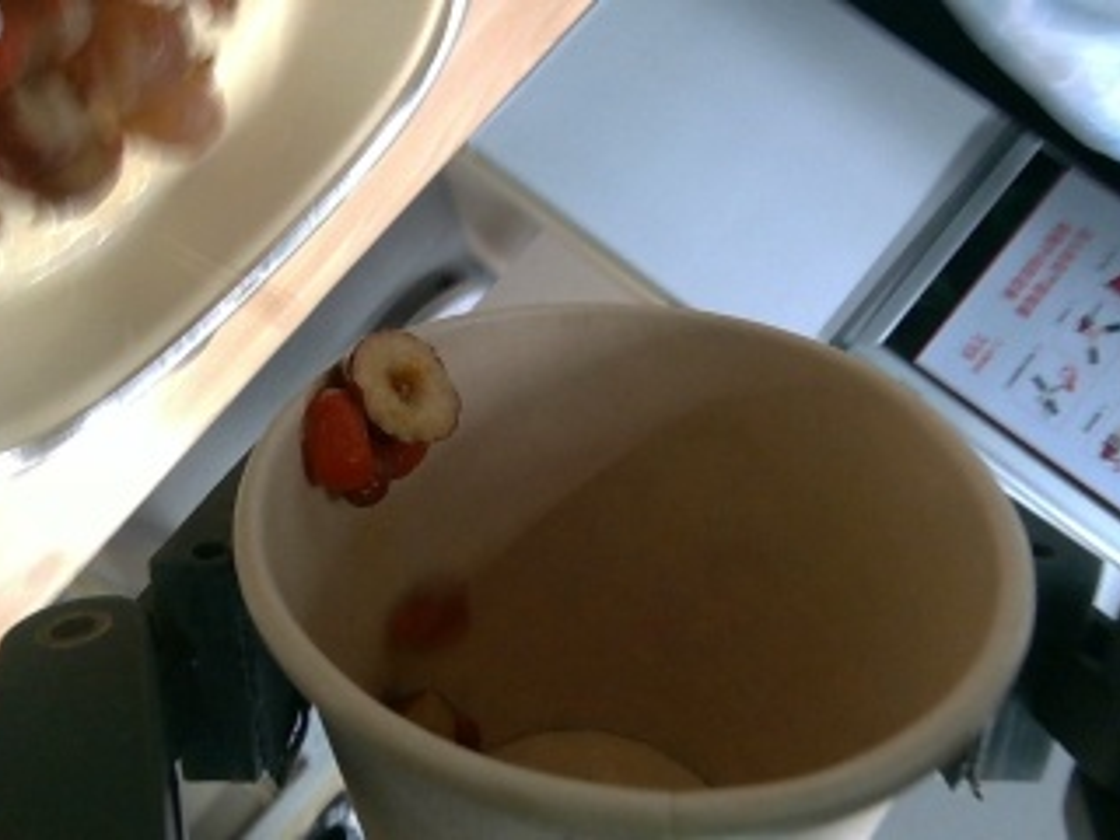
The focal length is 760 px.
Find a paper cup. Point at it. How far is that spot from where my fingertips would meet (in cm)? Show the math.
Where the fingertips would meet: pixel (579, 464), depth ≈ 11.2 cm
Paper cup: pixel (719, 530), depth ≈ 11.9 cm
Ahead = object depth - fingertip depth = 11.9 - 11.2 = 0.7 cm
Right of the fingertips ≈ 2.2 cm
Down from the fingertips ≈ 1.1 cm
Distance = √(ahead² + right² + down²) = √(0.7² + 2.2² + 1.1²) = 2.6 cm
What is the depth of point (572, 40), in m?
1.574
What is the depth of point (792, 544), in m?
0.105
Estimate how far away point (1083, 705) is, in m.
0.069
